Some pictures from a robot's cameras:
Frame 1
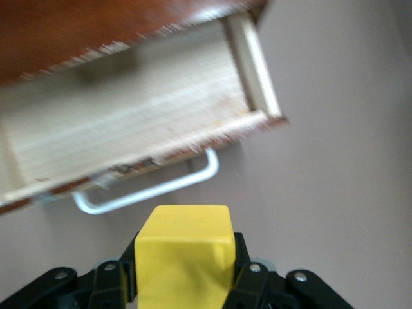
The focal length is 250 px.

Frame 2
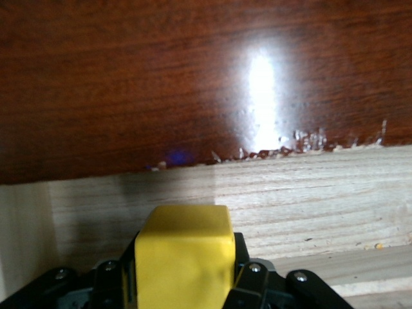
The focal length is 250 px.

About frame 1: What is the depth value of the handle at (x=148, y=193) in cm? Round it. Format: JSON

{"value_cm": 29}

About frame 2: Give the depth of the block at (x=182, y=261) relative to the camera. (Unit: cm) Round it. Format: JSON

{"value_cm": 12}

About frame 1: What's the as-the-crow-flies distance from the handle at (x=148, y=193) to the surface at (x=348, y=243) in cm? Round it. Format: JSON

{"value_cm": 39}

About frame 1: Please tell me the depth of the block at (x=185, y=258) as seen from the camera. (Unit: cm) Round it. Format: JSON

{"value_cm": 12}

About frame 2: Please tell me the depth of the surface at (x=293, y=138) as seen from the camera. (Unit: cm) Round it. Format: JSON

{"value_cm": 10}

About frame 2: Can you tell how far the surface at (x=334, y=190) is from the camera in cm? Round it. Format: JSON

{"value_cm": 19}

